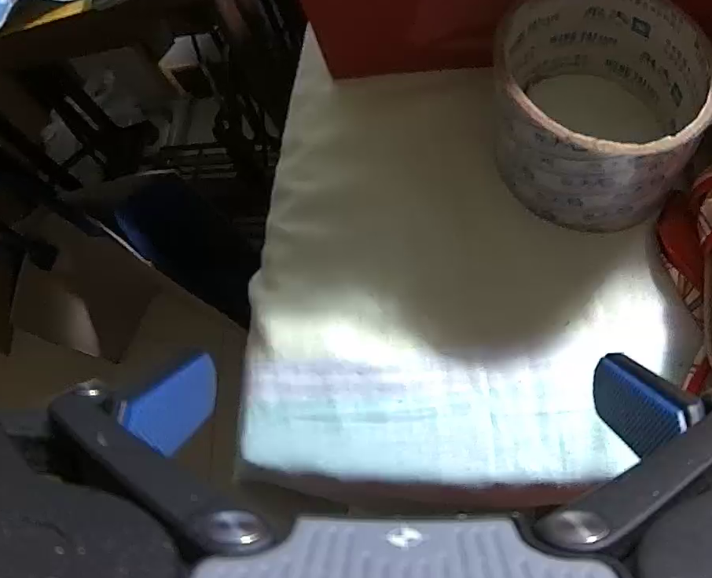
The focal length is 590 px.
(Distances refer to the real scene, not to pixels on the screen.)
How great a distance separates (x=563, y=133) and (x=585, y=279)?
65 mm

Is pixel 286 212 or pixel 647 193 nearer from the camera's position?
pixel 647 193

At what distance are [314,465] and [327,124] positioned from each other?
146 millimetres

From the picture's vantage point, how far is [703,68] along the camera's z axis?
16.6cm

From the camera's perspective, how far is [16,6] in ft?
1.209

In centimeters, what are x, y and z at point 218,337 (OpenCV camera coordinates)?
(-25.4, 9.2, 106.3)

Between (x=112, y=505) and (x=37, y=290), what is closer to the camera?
(x=112, y=505)

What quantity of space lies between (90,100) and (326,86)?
96.1cm

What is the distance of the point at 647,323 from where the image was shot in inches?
7.72

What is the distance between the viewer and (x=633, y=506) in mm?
64

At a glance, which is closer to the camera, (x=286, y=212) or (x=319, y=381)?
(x=319, y=381)

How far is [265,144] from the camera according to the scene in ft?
2.825

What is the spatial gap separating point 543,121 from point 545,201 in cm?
4.3

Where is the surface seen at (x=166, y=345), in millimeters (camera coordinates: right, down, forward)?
(-366, 116, 1086)

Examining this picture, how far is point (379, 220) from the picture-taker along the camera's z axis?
0.768 ft

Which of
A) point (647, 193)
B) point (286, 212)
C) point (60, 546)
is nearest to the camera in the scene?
point (60, 546)

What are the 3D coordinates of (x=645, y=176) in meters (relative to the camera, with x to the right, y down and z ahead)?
(0.095, -0.035, 0.172)

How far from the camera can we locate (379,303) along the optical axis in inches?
8.78

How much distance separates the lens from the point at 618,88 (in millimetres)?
228

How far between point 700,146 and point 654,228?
0.039m

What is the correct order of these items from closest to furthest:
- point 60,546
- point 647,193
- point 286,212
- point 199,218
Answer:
1. point 60,546
2. point 647,193
3. point 286,212
4. point 199,218

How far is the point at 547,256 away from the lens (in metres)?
0.213

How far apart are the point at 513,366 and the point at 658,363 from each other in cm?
5.4
